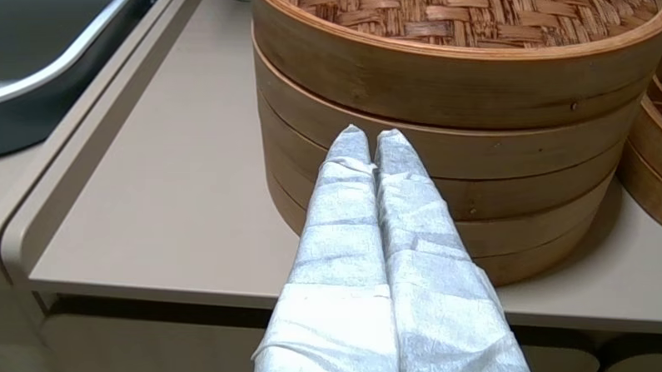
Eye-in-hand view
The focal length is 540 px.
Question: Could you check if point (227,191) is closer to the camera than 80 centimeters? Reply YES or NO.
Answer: YES

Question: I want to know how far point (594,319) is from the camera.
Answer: about 33.3 centimeters

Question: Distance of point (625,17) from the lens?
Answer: about 29.6 centimeters

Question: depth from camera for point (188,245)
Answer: about 36.8 centimeters

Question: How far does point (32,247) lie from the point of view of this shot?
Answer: about 35.6 centimeters

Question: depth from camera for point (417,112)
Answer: about 26.6 centimeters

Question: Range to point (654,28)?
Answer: about 26.8 centimeters

